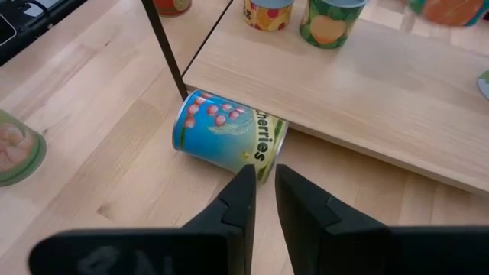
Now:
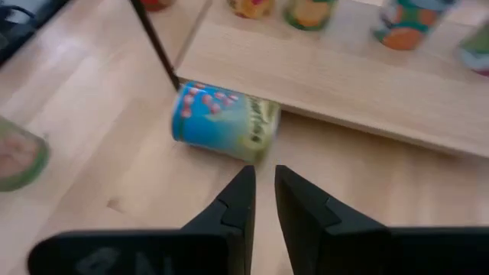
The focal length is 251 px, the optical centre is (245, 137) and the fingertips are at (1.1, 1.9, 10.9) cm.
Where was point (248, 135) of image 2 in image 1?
[252, 152]
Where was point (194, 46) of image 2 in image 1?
[203, 54]
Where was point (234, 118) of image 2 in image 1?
[239, 132]
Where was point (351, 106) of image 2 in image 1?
[362, 130]
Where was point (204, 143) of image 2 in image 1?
[205, 155]
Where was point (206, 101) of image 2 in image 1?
[211, 112]
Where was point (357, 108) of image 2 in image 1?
[369, 132]
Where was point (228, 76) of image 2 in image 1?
[237, 88]
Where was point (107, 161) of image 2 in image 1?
[103, 164]
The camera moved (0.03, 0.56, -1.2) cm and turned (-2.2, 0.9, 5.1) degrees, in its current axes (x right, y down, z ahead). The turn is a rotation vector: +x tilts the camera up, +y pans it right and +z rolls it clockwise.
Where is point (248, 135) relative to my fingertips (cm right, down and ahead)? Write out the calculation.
Match in image 1: (252, 152)
Lens distortion: small
Without the rotation = (252, 152) rotated by (2.2, -0.9, -5.1) degrees = (249, 142)
Disparity in y = 142 - 135 = 7 px, too small to triangulate
Depth ≈ 23.5 cm
Right of the camera = (x - centre x) × depth / focal length = (248 - 245) × 23.5 / 251 = 0.3 cm
Down from the camera = (y - centre y) × depth / focal length = (135 - 137) × 23.5 / 251 = -0.2 cm
Offset = (right, down, depth) - fingertips = (0.3, -0.2, 23.5) - (1.1, 1.9, 10.9) = (-0.8, -2.1, 12.6) cm
Between the fingers? no
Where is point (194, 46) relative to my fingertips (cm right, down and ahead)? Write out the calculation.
Match in image 1: (203, 54)
Lens distortion: small
Without the rotation = (203, 54) rotated by (2.2, -0.9, -5.1) degrees = (191, 47)
Disparity in x = 191 - 194 = -3 px, too small to triangulate
Depth ≈ 29.9 cm
Right of the camera ≈ -6.1 cm
Down from the camera ≈ -11.0 cm
Offset = (right, down, depth) - fingertips = (-6.1, -11.0, 29.9) - (1.1, 1.9, 10.9) = (-7.2, -12.9, 19.0) cm
Between the fingers? no
